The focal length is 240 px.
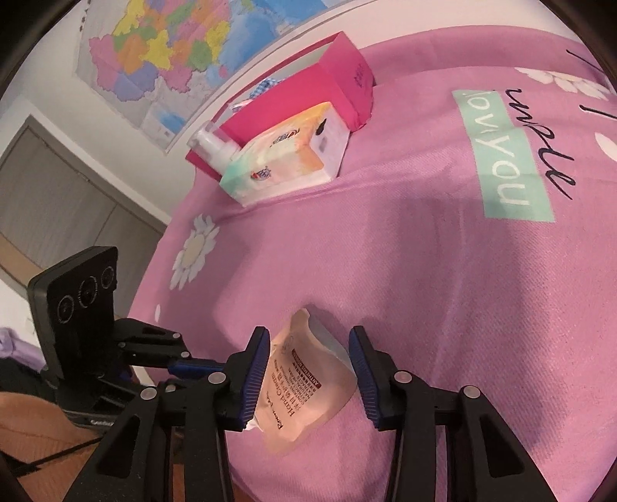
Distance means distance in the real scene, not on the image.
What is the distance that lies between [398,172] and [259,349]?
0.153m

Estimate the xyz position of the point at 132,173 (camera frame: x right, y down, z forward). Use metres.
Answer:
(-0.974, -0.536, 0.946)

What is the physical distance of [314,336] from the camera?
0.128 m

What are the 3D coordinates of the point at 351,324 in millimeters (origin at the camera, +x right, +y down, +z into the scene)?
(23, 30, 132)

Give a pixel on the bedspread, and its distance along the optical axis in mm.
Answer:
[424, 270], 119 mm

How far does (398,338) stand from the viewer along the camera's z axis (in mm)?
112

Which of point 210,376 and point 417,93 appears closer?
point 210,376

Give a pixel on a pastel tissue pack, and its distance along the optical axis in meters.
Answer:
(285, 154), 0.181 meters

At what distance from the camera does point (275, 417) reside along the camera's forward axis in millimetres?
116

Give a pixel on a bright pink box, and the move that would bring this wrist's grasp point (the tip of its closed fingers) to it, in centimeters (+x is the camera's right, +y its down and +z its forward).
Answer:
[309,92], offset (-0.2, -22.0, 6.4)

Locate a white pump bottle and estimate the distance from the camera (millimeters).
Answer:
(212, 148), 248 millimeters

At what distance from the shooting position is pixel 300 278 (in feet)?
0.567

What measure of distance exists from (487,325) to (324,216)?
0.144m

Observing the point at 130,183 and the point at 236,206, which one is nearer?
the point at 236,206

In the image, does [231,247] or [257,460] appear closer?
[257,460]

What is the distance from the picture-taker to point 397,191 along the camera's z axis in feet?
0.511

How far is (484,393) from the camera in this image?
0.238ft

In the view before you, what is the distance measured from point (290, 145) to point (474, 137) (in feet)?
0.488

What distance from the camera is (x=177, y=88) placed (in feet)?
1.332

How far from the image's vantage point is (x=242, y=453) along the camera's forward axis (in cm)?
12.5

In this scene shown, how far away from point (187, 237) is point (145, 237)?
1212 mm
